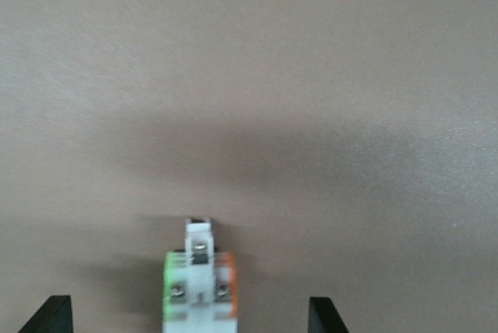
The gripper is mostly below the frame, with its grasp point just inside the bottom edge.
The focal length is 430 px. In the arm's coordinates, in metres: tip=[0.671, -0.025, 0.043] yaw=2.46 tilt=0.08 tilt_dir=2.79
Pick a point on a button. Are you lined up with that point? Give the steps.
Button: pixel (199, 317)
Going straight down, the gripper lands at: (189, 307)
Gap right in the picture ~ 0.004 m
Gap up in the picture ~ -0.005 m
Picture right, in the arm's axes = (cos(yaw), sin(yaw)) = (cos(2.46), sin(2.46)) = (-0.777, 0.630)
Picture up, in the arm's axes = (-sin(yaw), cos(yaw)) = (-0.630, -0.777)
Move = gap right * picture right + gap up * picture up = 0.004 * (-0.777, 0.630) + (-0.005) * (-0.630, -0.777) = (0.000, 0.006) m
Target = tip + move = (0.671, -0.025) + (0.000, 0.006) = (0.671, -0.019) m
Length of the move = sqrt(0.000**2 + 0.006**2) = 0.006 m
Lined up (within 0.02 m)? 0.006 < 0.02, so yes
